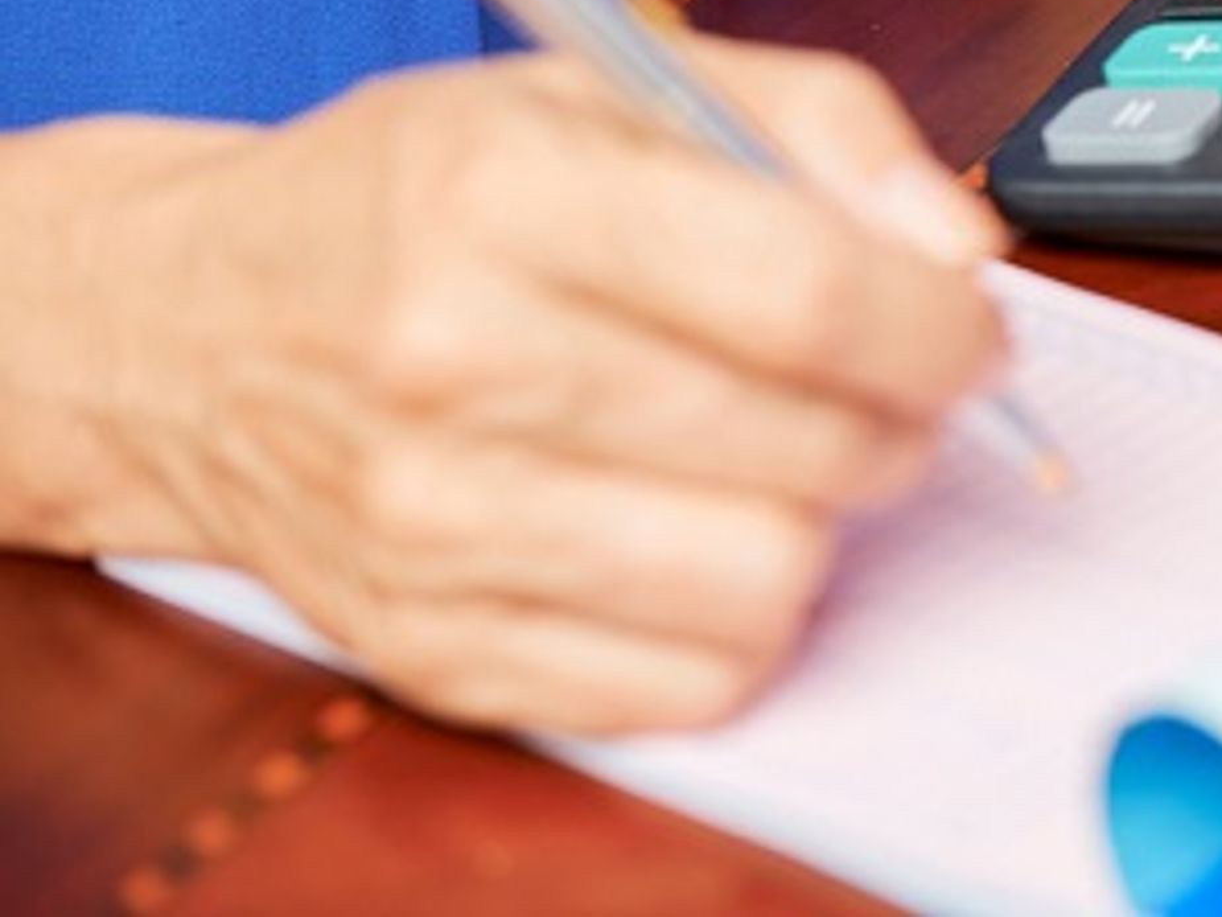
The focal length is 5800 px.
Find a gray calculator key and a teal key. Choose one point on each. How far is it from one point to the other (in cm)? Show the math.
Gray calculator key: pixel (1132, 126), depth ≈ 82.8 cm
Teal key: pixel (1197, 58), depth ≈ 84.0 cm
Offset in the image plane ≈ 1.3 cm
Depth offset = 84.0 − 82.8 = 1.2 cm
Distance = √(offset in the image plane² + depth offset²) = √(1.3² + 1.2²) = 1.8 cm
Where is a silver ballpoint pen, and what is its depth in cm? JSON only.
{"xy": [593, 12], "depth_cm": 69.7}
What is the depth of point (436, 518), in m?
0.718
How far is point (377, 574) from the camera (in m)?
0.735
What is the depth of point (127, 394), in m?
0.768
